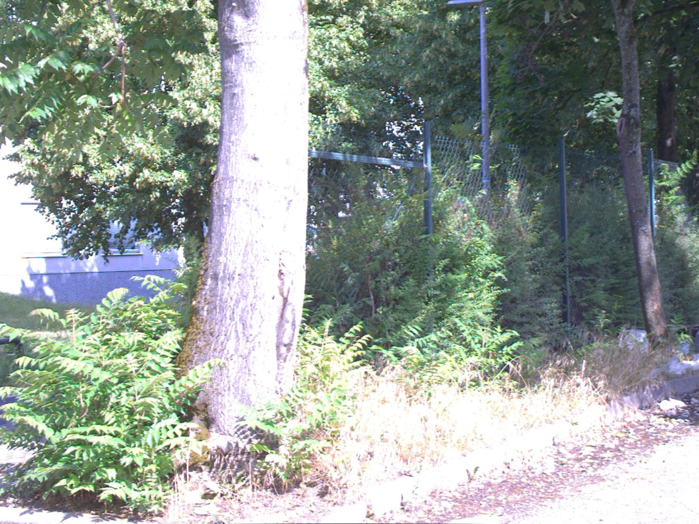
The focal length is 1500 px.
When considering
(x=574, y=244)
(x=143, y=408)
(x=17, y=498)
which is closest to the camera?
(x=143, y=408)

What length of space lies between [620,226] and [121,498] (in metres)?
8.64

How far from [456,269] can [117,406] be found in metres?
3.86

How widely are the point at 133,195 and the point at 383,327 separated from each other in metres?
16.2

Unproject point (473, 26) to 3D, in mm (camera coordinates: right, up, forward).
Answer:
(1894, 3586, 22908)

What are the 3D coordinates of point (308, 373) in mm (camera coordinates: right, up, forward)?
(-243, -652, 8787)

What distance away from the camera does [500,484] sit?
28.8 feet

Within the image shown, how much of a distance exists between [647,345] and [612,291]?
1.32 meters

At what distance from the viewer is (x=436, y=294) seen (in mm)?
10832

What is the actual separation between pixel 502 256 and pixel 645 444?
2.19 m

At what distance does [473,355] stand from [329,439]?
342 cm

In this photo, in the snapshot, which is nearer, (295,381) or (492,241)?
(295,381)

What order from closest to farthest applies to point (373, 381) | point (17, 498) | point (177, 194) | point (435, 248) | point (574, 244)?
point (17, 498), point (373, 381), point (435, 248), point (574, 244), point (177, 194)

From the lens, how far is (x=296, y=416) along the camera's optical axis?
25.4 ft

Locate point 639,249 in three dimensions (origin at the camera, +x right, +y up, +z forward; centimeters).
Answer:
(263, 11, 1362)

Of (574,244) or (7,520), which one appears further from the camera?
(574,244)

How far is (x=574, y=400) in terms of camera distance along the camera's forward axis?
35.9 ft

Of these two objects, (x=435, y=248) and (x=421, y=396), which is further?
(x=435, y=248)

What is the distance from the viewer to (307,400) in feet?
25.5

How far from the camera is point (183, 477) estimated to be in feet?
25.4

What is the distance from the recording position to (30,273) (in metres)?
39.6

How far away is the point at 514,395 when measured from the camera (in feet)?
36.1

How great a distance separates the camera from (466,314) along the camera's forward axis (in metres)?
11.3
